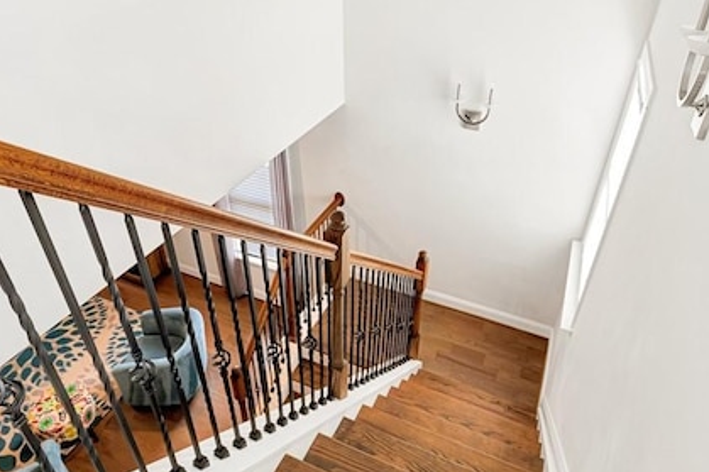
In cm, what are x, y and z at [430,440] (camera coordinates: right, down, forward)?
(39, 106, 285)

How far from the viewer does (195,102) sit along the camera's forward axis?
100 inches

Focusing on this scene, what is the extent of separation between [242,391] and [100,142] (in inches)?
69.8

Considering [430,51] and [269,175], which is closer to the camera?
[430,51]

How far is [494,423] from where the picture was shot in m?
3.44

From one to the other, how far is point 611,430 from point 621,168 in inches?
71.5

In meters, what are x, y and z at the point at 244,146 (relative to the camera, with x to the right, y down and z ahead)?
(-0.63, -0.52, 3.04)

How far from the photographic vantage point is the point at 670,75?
2057 millimetres

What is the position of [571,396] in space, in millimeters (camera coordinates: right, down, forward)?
(1041, 768, 2634)

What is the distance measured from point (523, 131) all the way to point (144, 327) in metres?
3.32

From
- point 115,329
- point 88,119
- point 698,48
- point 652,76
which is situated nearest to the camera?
point 698,48

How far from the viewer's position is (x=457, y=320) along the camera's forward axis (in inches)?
194

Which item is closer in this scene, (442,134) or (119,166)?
(119,166)

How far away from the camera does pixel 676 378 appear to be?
1234 mm

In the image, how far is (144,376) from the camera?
1.31 metres

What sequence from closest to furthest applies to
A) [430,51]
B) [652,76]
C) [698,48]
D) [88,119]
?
1. [698,48]
2. [88,119]
3. [652,76]
4. [430,51]

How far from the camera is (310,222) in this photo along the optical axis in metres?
5.23

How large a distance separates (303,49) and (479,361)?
2.86 m

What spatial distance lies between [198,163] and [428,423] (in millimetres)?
1937

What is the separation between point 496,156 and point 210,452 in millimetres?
3058

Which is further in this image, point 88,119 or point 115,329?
point 115,329

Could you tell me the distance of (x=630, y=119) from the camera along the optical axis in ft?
10.3

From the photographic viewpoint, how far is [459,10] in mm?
3498
